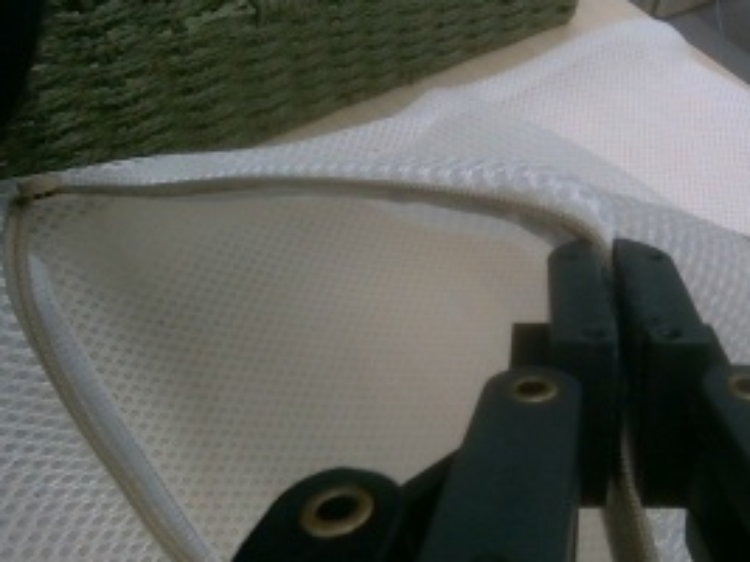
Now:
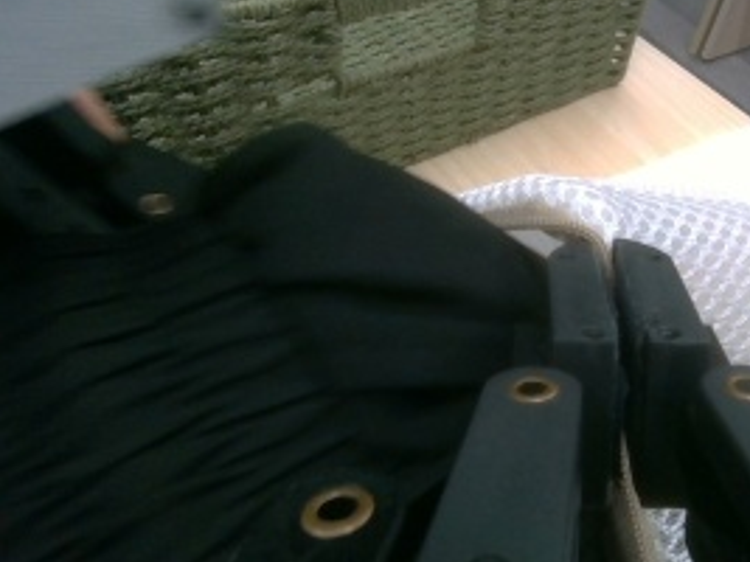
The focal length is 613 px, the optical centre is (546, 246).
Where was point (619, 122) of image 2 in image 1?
[569, 62]
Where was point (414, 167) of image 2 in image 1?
[351, 108]
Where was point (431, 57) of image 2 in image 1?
out of view
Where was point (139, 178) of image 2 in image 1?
moved
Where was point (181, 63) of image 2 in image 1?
out of view
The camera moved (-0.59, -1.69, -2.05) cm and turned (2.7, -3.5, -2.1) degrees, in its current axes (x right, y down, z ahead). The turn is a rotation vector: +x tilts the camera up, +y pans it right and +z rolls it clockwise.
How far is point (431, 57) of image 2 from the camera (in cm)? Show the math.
Match in image 1: out of view, so can't triangulate
Estimated depth ≈ 33.2 cm
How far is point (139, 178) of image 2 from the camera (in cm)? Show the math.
Match in image 1: it moved, so can't triangulate
Estimated depth ≈ 13.3 cm
